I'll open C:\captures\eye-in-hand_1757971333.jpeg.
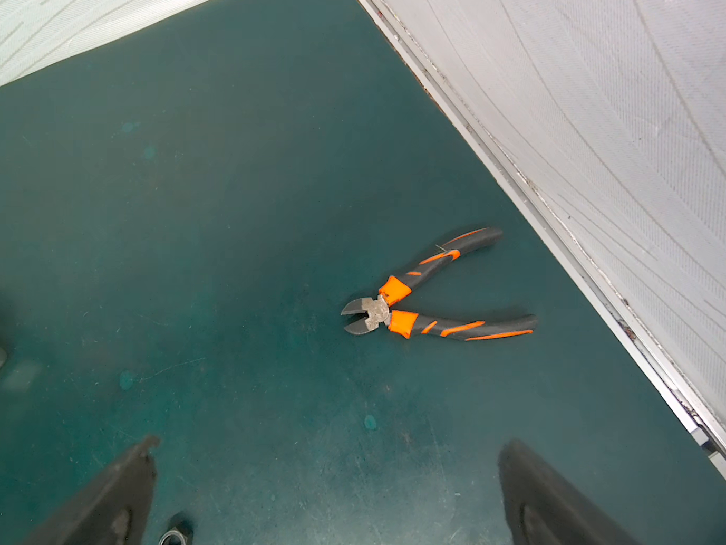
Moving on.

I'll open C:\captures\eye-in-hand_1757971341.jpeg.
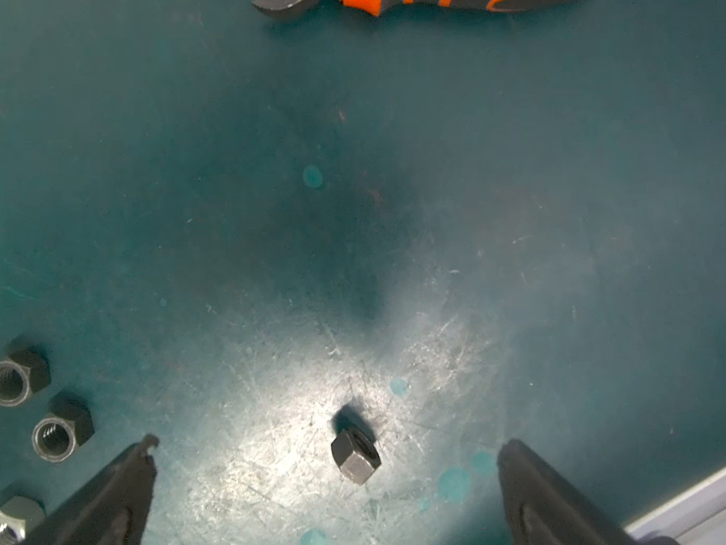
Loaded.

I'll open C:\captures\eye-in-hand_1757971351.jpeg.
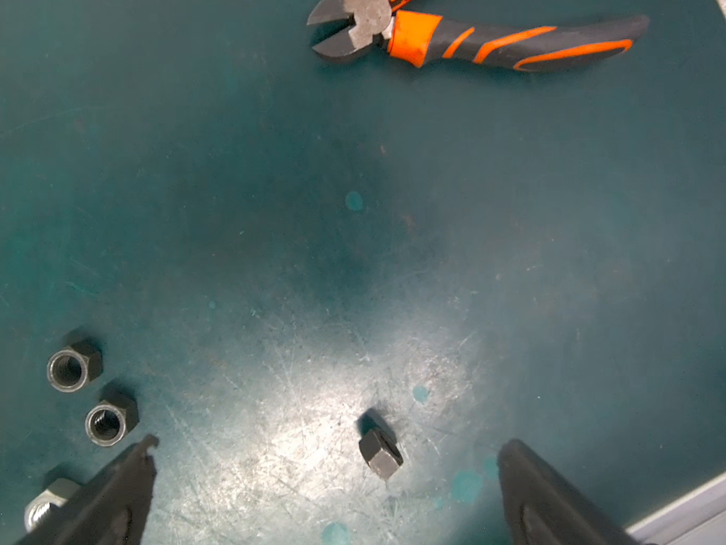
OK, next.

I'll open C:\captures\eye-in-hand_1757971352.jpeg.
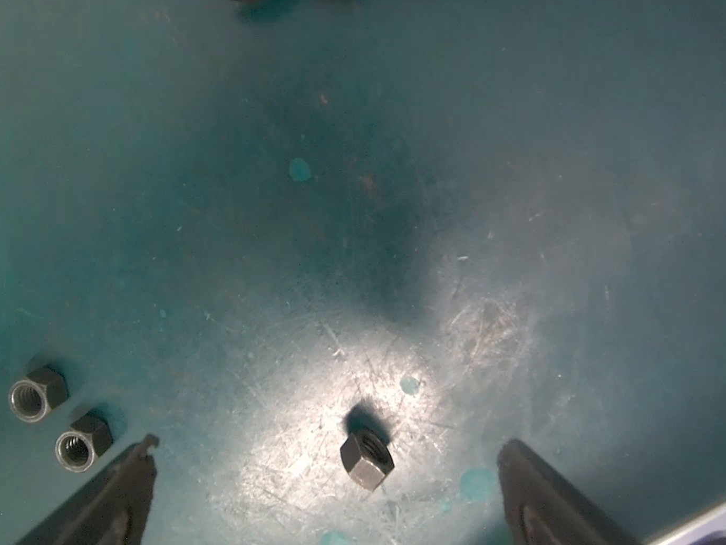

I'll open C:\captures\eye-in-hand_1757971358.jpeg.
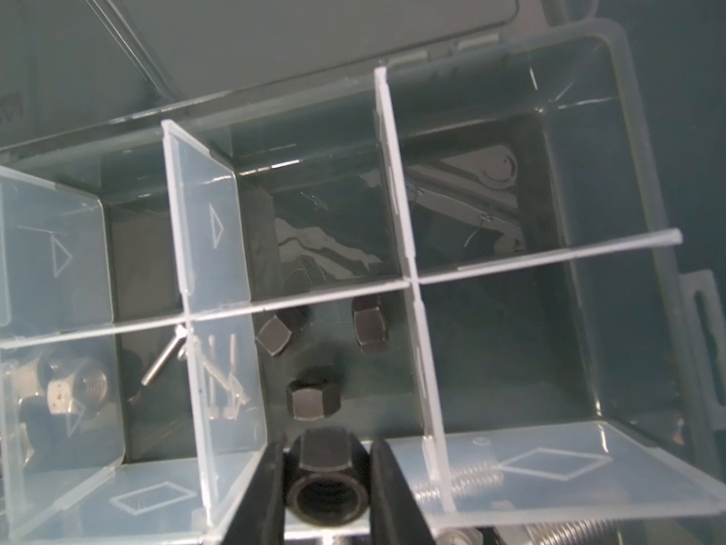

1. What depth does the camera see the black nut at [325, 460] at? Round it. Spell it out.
Eight centimetres
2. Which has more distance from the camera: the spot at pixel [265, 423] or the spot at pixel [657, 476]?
The spot at pixel [265, 423]
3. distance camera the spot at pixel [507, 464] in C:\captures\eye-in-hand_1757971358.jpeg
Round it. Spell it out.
Thirteen centimetres
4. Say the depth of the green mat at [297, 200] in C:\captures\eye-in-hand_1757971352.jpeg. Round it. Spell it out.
Fifteen centimetres
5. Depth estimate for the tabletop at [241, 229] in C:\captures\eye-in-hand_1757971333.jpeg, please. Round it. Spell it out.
Thirty-four centimetres
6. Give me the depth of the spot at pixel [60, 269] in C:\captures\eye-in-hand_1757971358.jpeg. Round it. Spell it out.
Fourteen centimetres
